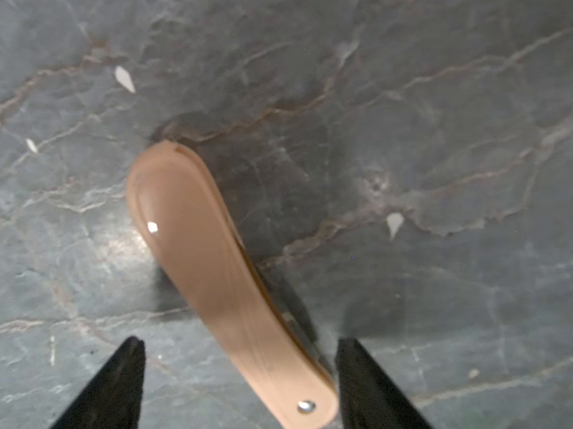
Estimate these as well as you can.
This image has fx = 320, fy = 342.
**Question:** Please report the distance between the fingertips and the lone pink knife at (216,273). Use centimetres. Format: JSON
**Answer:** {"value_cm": 2.7}

